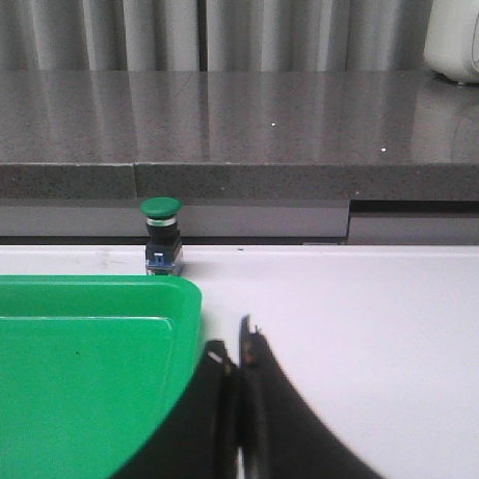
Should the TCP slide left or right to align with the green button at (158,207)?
left
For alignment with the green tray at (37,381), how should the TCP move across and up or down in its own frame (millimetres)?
left: 142 mm, then down: 158 mm
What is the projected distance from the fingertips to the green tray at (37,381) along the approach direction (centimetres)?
approx. 21.3 cm
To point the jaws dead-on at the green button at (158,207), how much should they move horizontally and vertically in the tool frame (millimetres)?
left: 70 mm, then down: 70 mm
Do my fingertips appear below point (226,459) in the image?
no
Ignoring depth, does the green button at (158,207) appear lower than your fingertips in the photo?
no
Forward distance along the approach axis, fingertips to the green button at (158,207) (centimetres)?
approx. 35.7 cm
